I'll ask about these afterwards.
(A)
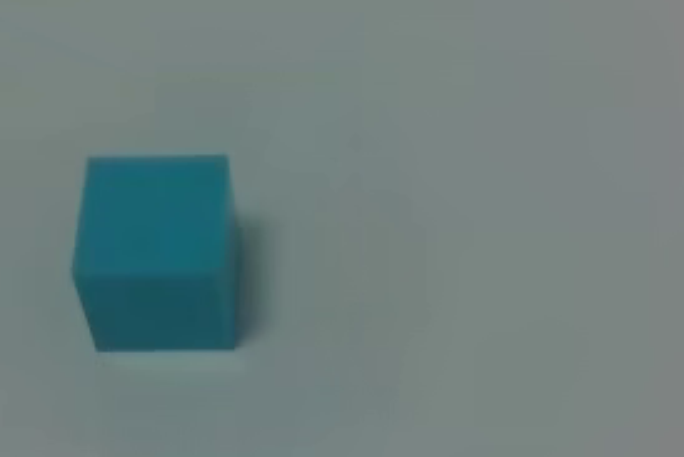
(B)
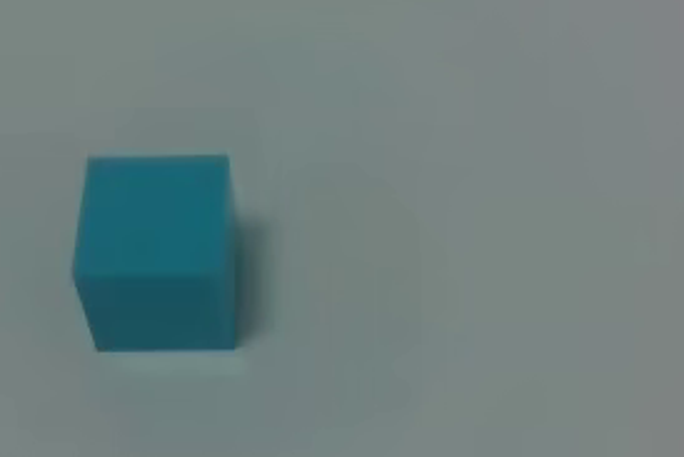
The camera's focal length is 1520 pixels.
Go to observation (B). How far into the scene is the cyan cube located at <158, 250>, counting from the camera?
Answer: About 40.5 cm
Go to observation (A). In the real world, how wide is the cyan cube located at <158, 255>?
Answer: About 4.4 cm
